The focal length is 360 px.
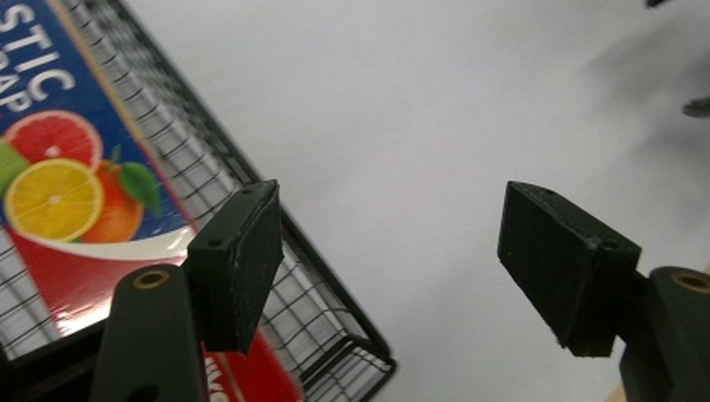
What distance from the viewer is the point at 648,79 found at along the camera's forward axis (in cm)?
27.5

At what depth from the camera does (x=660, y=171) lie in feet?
0.833

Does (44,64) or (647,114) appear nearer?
(44,64)

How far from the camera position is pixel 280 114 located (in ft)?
0.718

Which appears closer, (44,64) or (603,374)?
(44,64)

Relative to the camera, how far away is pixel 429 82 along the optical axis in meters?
0.242

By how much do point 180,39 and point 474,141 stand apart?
0.640 feet

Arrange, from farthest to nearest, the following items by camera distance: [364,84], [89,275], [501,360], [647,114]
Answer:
[647,114]
[364,84]
[501,360]
[89,275]

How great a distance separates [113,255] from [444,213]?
0.168 meters

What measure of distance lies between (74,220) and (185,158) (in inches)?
3.19

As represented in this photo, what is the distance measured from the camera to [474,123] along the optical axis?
0.786 ft

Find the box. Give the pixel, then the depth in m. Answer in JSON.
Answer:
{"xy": [74, 186], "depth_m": 0.130}

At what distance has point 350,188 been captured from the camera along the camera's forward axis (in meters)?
0.214

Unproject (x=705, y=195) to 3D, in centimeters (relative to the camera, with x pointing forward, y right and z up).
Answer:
(25.5, 24.7, 0.4)

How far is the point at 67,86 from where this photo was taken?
0.140 metres

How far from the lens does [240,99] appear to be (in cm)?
21.7

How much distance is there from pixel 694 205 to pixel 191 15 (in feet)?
1.180

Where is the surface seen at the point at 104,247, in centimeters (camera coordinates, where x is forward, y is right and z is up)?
(12.7, -8.8, -1.6)
